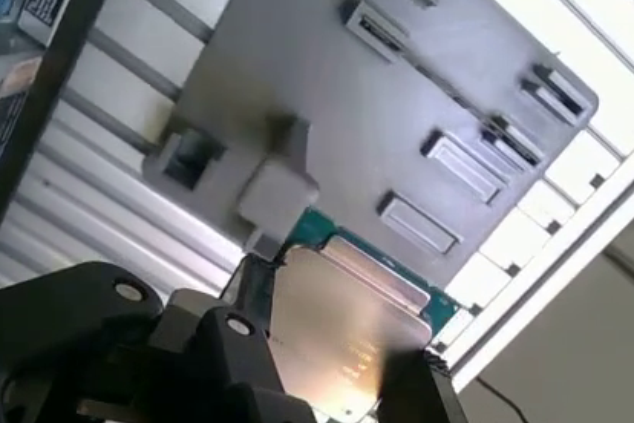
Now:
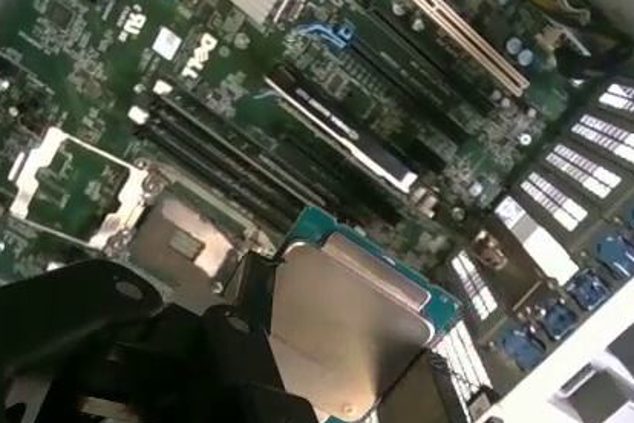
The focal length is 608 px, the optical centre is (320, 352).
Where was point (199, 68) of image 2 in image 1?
out of view
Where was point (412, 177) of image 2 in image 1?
out of view
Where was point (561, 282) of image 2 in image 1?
out of view
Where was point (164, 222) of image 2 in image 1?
out of view
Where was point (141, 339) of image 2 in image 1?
on the gripper
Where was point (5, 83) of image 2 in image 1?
out of view
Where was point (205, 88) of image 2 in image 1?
out of view
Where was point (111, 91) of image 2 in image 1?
out of view
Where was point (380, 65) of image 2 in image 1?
out of view
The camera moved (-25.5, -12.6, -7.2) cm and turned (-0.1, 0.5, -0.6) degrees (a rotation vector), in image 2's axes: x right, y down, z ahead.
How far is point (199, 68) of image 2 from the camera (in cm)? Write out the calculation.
Same point in image 1: out of view, so can't triangulate
Depth by eye ~ 34.3 cm
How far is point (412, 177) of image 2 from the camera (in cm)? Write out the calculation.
Same point in image 1: out of view, so can't triangulate
Depth by eye ~ 31.0 cm
